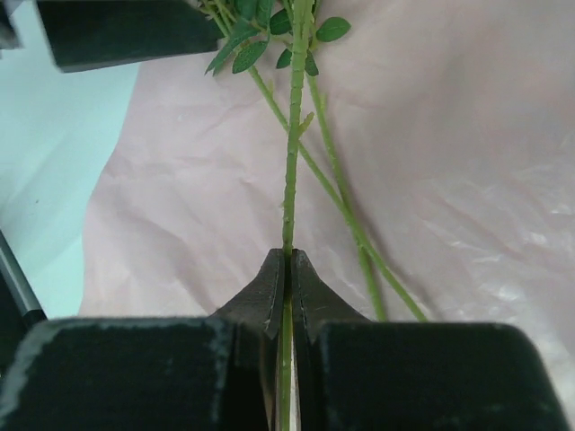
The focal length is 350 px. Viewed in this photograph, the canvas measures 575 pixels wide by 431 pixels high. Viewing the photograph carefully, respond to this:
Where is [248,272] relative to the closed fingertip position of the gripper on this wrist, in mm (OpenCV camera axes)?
(-30, 23, 108)

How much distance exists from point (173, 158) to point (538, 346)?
29.0 cm

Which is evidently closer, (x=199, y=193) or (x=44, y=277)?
(x=199, y=193)

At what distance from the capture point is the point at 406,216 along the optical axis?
23.5 cm

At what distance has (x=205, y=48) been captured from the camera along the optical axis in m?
0.189

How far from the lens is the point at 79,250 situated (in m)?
0.313

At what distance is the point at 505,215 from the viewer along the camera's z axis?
21.7 centimetres

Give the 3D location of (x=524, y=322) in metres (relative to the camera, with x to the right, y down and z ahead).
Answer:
(0.136, 0.061, 0.203)

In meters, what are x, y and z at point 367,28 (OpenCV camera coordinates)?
(0.059, -0.148, 0.271)

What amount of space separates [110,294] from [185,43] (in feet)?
0.682

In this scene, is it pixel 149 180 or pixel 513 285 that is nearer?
pixel 513 285

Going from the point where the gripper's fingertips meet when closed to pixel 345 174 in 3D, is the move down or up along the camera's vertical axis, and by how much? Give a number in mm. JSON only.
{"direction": "up", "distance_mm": 48}

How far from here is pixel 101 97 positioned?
1.128ft

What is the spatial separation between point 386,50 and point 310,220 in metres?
0.141

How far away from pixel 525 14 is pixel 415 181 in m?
0.132

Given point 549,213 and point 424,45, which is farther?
point 424,45

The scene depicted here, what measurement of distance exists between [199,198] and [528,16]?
0.265m

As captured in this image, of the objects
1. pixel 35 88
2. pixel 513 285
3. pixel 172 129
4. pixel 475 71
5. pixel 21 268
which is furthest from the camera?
pixel 35 88

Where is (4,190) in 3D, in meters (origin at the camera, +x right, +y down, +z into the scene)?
(-0.296, -0.028, 0.358)

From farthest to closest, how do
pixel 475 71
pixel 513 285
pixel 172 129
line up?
pixel 172 129
pixel 475 71
pixel 513 285

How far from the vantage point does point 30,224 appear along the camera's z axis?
0.338 meters

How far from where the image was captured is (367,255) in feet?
0.778

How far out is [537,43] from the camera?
226 mm

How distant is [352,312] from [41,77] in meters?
0.446

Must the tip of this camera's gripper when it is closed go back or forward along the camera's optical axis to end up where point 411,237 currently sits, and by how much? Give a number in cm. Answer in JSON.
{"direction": "forward", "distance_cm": 8.2}

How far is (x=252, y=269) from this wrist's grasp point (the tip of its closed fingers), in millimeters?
113

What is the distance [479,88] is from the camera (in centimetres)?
23.6
